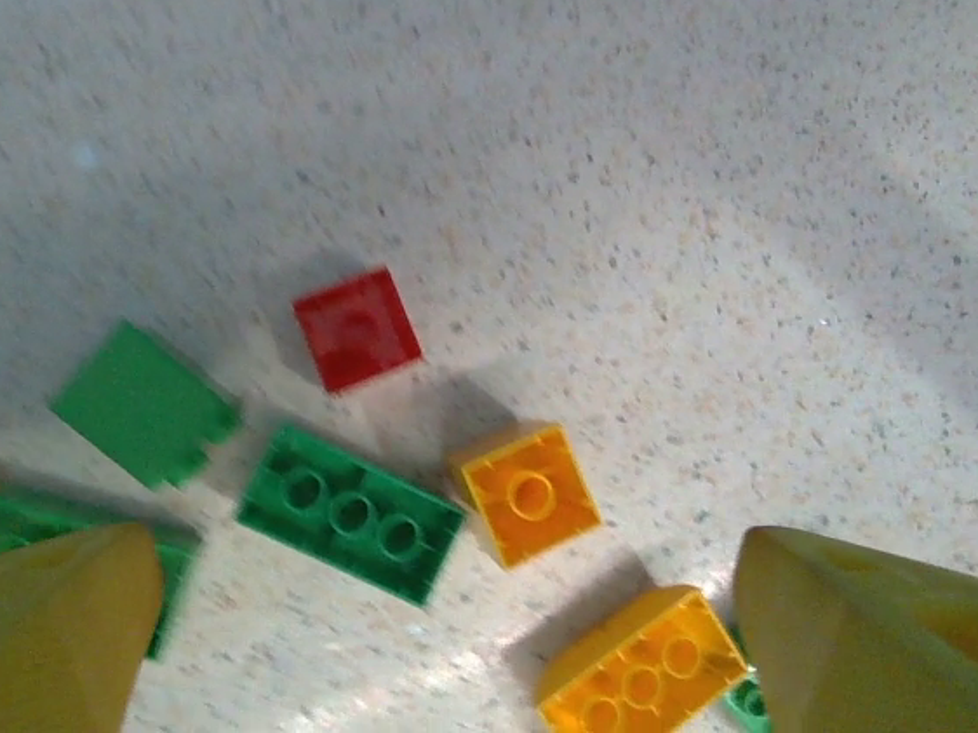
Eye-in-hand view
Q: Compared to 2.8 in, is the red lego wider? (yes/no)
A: no
